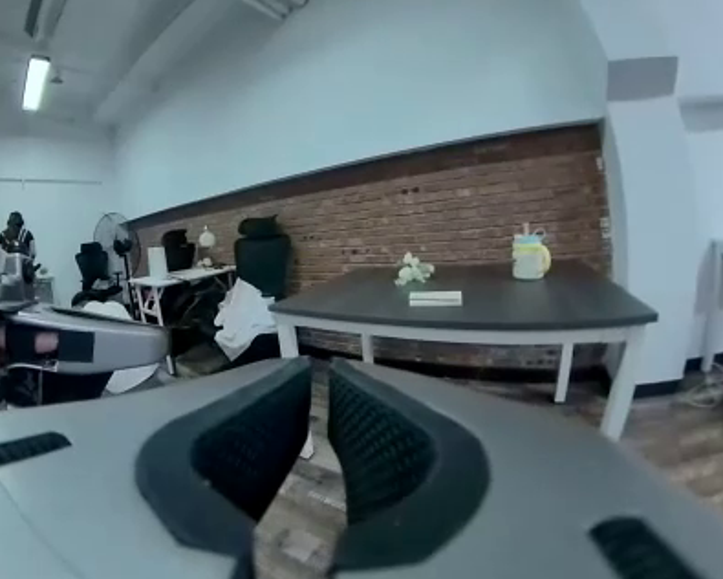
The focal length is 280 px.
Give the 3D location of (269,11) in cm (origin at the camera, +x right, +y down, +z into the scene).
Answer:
(-60.9, -198.7, 130.0)

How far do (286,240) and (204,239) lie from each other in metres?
0.800

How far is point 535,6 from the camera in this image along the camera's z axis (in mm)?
880

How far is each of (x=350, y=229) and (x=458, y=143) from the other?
0.856 metres

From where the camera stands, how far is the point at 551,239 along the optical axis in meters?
1.350

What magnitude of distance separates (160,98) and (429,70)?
120.07 inches

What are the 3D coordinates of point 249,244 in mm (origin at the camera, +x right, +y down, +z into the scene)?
(-835, -319, 1943)

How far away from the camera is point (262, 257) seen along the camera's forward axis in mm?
1914

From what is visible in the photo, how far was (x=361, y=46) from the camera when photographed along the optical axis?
4.224ft

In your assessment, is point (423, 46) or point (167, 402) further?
point (423, 46)

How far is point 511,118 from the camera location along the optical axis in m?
1.150

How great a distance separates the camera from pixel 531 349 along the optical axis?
5.029 feet

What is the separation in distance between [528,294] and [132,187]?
4.286 m

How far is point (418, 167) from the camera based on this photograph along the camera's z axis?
5.000 ft

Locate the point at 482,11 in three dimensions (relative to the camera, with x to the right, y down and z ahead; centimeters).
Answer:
(73.0, -142.5, 99.2)

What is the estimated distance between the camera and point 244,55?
5.269 ft

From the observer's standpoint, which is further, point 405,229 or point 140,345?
point 405,229

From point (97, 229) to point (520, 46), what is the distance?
5213 mm

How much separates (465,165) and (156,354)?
1.626 m

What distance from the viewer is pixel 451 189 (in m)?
1.488

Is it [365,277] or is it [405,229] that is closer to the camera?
[365,277]

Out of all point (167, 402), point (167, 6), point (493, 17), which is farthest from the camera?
point (167, 6)

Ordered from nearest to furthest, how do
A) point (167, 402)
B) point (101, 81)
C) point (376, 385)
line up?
point (167, 402) → point (376, 385) → point (101, 81)
